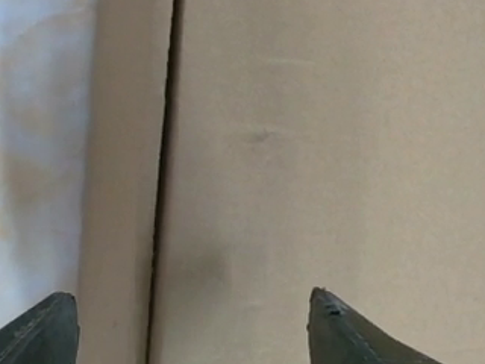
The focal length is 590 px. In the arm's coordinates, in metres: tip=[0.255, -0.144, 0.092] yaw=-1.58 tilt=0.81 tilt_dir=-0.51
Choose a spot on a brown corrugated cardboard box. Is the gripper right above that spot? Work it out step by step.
Brown corrugated cardboard box: pixel (379, 78)
Spot straight below the gripper: (162, 288)
Offset right in the image ≈ 0.076 m
Offset up in the image ≈ 0.059 m
Image right, in the arm's axes = (cos(yaw), sin(yaw)) = (cos(-1.58), sin(-1.58)) = (-0.009, -1.000)
Image up, in the arm's axes = (-sin(yaw), cos(yaw)) = (1.000, -0.009)
Move = offset right × image right + offset up × image up = 0.076 × (-0.009, -1.000) + 0.059 × (1.000, -0.009) = (0.058, -0.077) m
Goal = tip + move = (0.255, -0.144) + (0.058, -0.077) = (0.313, -0.221) m
Length of the move = √(0.058² + (-0.077)²) = 0.096 m
Lined up (within 0.02 m)? 0.096 ≥ 0.02, so no
